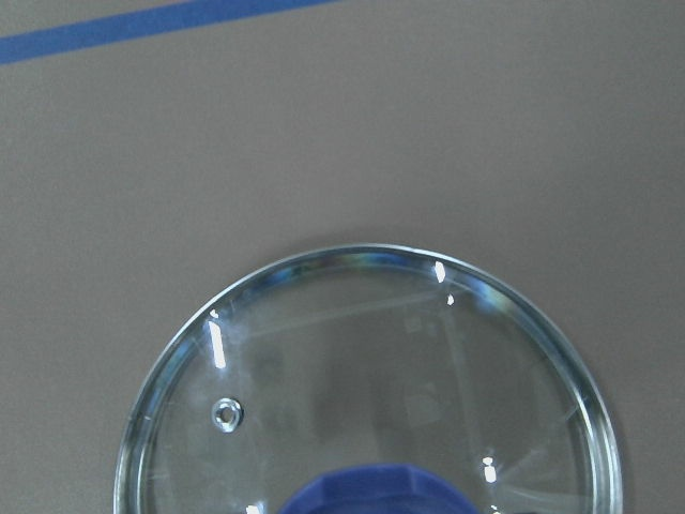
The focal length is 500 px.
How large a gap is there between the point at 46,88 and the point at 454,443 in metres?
0.199

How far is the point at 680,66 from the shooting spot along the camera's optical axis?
0.185 metres

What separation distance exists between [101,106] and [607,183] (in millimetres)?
190

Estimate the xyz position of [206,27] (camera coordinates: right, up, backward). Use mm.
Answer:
(-51, 86, -184)

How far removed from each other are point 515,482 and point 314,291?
10.0 centimetres

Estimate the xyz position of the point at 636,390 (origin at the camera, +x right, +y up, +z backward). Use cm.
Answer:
(10.8, -4.8, -18.3)

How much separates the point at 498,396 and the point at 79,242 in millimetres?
163

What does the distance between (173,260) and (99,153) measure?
48 mm

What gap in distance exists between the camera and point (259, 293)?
7.16 inches

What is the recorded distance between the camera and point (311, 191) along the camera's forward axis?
0.602 feet

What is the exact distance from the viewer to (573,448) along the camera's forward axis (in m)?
0.179

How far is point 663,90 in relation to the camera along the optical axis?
185 millimetres

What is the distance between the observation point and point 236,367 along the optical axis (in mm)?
180

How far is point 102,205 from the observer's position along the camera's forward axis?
18.3 cm

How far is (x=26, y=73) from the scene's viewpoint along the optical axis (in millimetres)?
184

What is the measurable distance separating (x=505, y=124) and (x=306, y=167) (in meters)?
0.075

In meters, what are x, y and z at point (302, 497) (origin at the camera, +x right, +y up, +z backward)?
(-0.013, -0.077, -0.161)

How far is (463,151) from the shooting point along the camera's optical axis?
184mm
